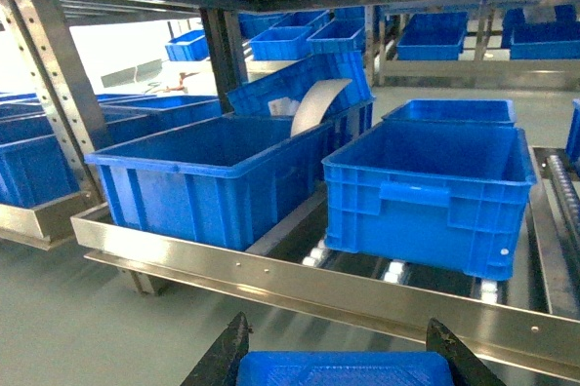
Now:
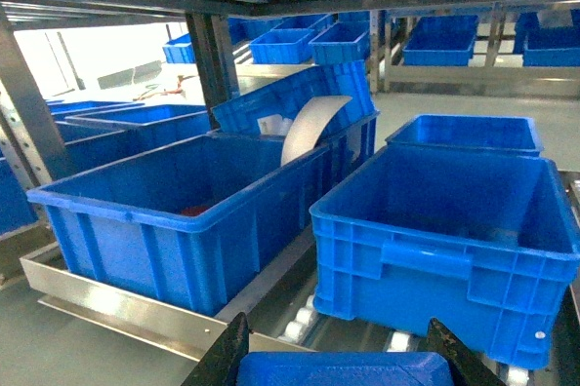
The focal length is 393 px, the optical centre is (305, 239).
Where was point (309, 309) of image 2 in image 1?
[320, 249]
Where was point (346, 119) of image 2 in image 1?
[346, 101]
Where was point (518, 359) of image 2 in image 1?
[489, 272]
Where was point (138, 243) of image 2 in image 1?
[181, 192]
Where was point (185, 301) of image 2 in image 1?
[219, 240]
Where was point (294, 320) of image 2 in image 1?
[309, 256]
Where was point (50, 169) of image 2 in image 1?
[94, 141]
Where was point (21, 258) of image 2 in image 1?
[72, 217]
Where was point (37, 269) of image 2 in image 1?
[86, 226]
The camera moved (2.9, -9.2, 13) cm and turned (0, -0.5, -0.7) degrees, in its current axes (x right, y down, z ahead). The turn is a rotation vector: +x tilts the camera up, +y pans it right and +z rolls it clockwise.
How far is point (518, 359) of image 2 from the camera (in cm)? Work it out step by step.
In image 1: (489, 272)
Lens distortion: small
Corrected for the turn = (489, 272) rotated by (0, 0.5, 0.7) degrees = (493, 274)
Disparity in y = 274 - 359 = -85 px
Pixels from centre = 274 - 239 = 35 px
Depth = (focal length × move down - pixels from centre × move ahead) / disparity = (393 × (-9.2) - 35 × 13) / (-85) = (-3615.6 - 455) / (-85) = -4070.6 / (-85) = 47.9 cm
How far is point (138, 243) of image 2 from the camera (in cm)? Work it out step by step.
In image 1: (181, 192)
Lens distortion: small
Corrected for the turn = (181, 192) rotated by (0, 0.5, 0.7) degrees = (185, 191)
Disparity in y = 191 - 243 = -52 px
Pixels from centre = 191 - 239 = -48 px
Depth = (focal length × move down - pixels from centre × move ahead) / disparity = (393 × (-9.2) - (-48) × 13) / (-52) = (-3615.6 - (-624)) / (-52) = -2991.6 / (-52) = 57.5 cm
